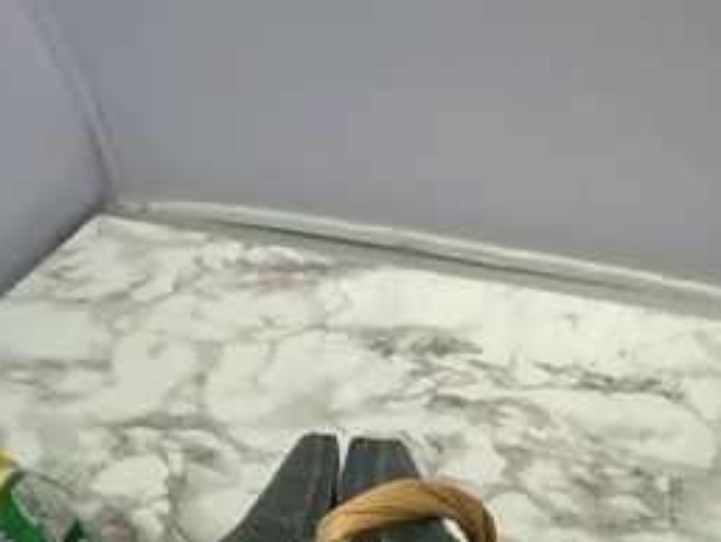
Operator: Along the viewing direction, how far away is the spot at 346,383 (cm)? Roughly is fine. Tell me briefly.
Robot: Roughly 75 cm from the viewpoint.
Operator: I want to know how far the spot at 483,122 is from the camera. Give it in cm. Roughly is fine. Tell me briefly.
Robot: Maybe 77 cm.
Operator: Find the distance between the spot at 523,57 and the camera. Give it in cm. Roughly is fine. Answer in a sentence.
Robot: That's 72 cm.
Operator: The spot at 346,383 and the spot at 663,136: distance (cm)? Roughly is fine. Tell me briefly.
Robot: Close to 26 cm.
